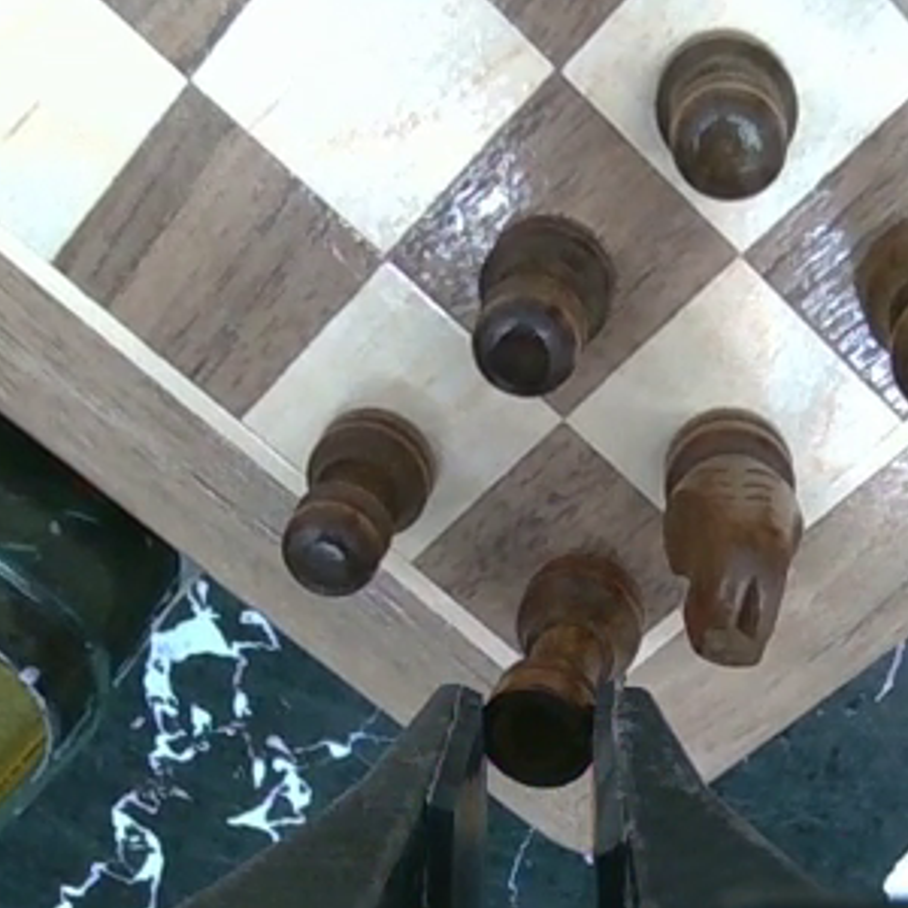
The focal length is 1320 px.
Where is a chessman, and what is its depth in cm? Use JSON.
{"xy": [546, 292], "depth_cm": 13.8}
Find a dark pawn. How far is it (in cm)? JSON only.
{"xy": [361, 503], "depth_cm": 15.1}
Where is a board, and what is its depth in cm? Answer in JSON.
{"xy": [279, 46], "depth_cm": 14.8}
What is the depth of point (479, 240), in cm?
15.7
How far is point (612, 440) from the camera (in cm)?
16.8
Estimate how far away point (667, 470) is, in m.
0.164
